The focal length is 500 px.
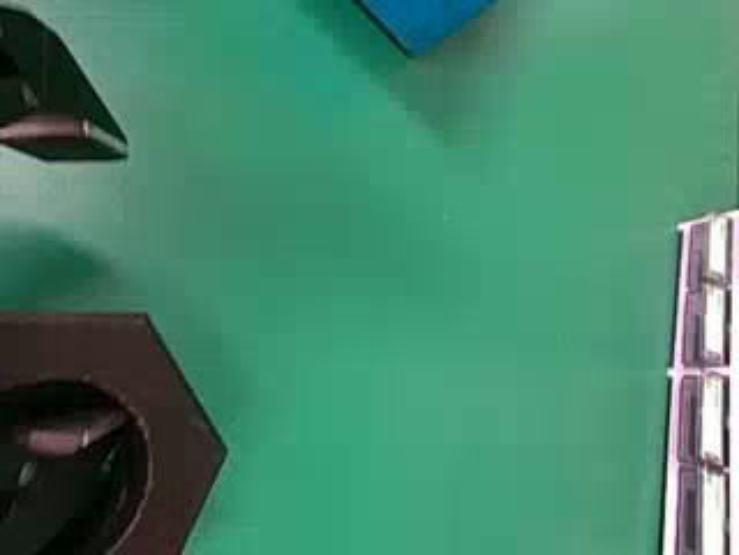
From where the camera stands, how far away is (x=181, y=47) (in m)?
0.217

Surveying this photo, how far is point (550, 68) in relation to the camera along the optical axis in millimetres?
376

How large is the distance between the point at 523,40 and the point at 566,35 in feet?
0.188

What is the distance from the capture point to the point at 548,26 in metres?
0.388

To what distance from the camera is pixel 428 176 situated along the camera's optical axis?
0.286 metres

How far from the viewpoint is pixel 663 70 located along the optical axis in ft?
1.626

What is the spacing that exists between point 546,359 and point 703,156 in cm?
34.4

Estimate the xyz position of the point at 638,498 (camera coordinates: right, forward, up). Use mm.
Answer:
(176, 333, -145)

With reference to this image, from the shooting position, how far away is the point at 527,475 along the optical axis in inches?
11.16

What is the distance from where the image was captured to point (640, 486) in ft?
1.107

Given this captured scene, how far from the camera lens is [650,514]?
337 millimetres

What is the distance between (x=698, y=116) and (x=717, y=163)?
5.1 centimetres

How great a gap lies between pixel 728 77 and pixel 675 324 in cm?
37.3

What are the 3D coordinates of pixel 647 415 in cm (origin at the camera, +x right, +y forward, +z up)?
(19.5, 35.8, -9.7)

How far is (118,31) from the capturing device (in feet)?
0.665

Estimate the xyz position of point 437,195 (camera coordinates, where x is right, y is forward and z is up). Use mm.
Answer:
(38, 287, 47)

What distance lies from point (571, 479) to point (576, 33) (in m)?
0.337

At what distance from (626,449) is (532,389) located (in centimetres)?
9.5
